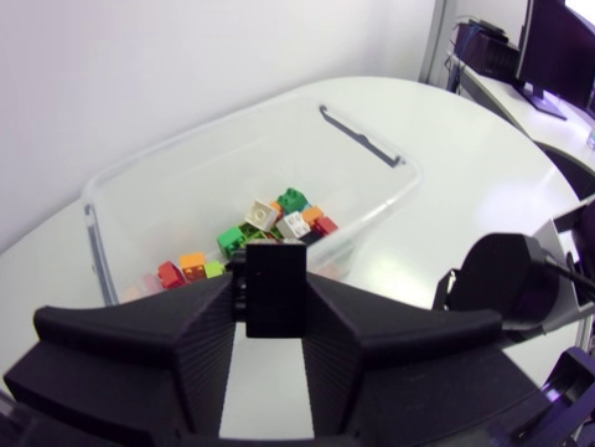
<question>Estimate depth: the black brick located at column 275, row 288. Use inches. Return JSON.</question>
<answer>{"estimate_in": 3.7}</answer>
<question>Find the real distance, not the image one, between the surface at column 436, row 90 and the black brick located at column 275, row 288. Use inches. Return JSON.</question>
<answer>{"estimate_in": 36.9}</answer>
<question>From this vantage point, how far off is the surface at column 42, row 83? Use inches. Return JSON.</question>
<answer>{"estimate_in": 10.2}</answer>
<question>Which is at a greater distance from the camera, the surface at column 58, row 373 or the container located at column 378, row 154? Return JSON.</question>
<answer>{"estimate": "container located at column 378, row 154"}</answer>
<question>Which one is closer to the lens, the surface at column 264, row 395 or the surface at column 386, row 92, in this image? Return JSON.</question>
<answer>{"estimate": "surface at column 264, row 395"}</answer>
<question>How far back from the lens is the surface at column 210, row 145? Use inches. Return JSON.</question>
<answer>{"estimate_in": 11.0}</answer>
